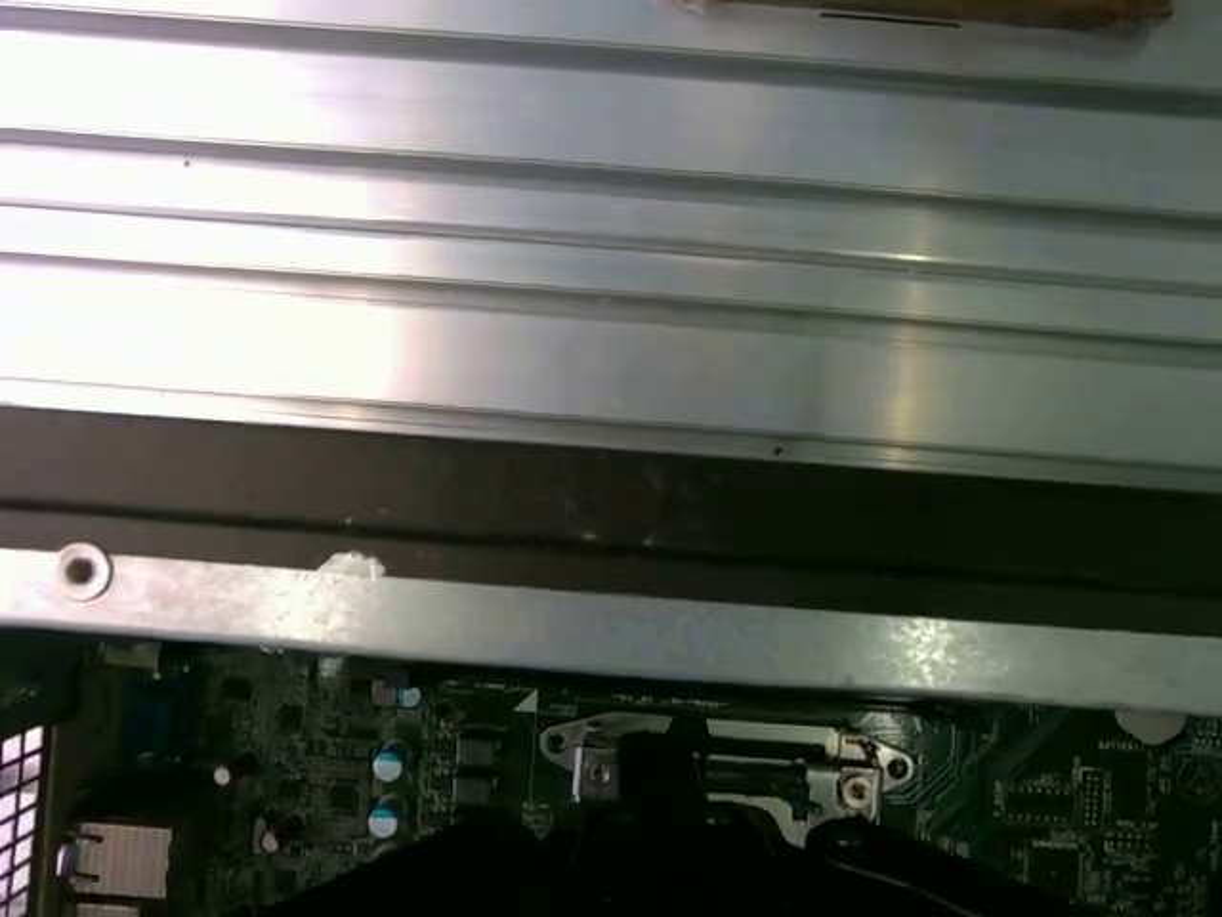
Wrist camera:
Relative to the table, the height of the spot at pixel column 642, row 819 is 4.7 in.
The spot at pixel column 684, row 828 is 4.8 in above the table.
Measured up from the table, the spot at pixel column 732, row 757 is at 1.2 in.
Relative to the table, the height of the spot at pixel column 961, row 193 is 0.0 in.
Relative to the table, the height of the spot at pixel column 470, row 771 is 1.1 in.
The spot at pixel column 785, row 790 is 1.3 in above the table.
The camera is 9.3 in above the table.
